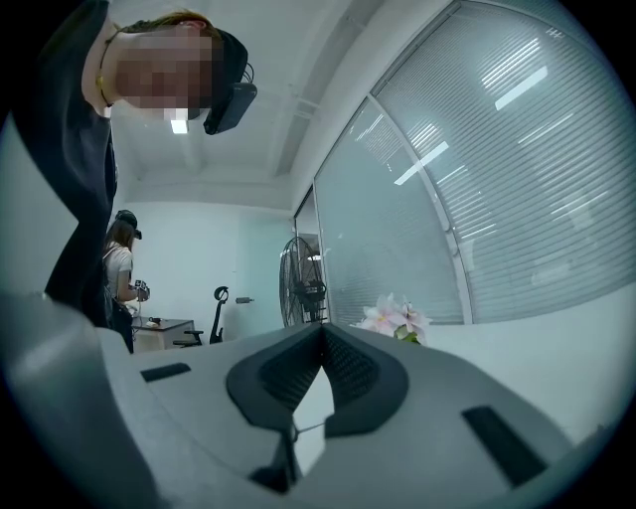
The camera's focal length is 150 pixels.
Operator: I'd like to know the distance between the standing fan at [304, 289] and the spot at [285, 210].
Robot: approximately 186 centimeters
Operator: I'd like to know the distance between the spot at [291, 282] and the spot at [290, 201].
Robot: approximately 199 centimeters
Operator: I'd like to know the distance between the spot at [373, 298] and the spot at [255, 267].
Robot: approximately 171 centimeters
